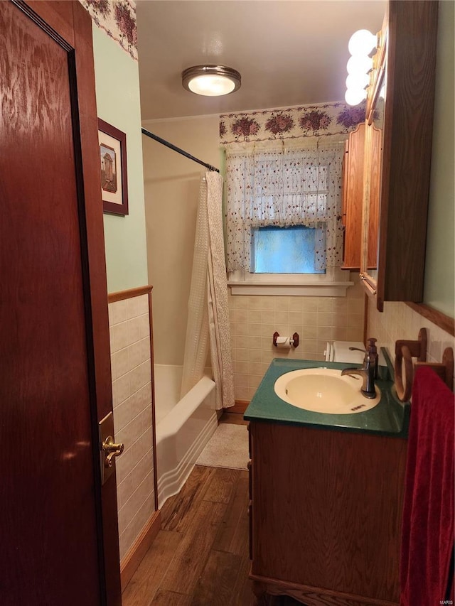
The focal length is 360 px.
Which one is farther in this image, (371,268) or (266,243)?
(266,243)

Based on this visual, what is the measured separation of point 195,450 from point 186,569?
0.87 metres

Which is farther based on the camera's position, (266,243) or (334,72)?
(266,243)

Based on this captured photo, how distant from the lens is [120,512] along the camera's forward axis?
5.02ft

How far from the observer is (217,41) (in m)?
1.90

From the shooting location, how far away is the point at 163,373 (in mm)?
3271

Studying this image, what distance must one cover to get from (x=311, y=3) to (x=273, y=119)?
3.96ft

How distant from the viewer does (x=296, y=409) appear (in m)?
1.39

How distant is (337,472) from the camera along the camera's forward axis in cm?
132

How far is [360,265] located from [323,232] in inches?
41.8

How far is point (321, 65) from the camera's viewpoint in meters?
2.18

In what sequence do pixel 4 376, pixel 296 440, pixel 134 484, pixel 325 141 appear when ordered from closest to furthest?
1. pixel 4 376
2. pixel 296 440
3. pixel 134 484
4. pixel 325 141

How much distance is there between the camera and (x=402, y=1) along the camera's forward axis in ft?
3.02

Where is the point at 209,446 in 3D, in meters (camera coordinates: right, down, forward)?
(-0.13, 1.06, 2.69)

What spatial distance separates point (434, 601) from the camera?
2.01 feet

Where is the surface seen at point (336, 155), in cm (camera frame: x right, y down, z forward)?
(81, -110, 271)

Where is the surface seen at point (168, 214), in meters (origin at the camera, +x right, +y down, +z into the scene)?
(-0.51, -0.77, 3.14)

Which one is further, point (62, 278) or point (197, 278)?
point (197, 278)

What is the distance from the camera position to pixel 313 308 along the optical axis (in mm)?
2963

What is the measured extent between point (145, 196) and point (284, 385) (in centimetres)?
225

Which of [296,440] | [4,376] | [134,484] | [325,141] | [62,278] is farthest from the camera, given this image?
[325,141]

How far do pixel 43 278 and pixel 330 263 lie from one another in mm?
2461

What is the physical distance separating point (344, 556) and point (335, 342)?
1516 millimetres
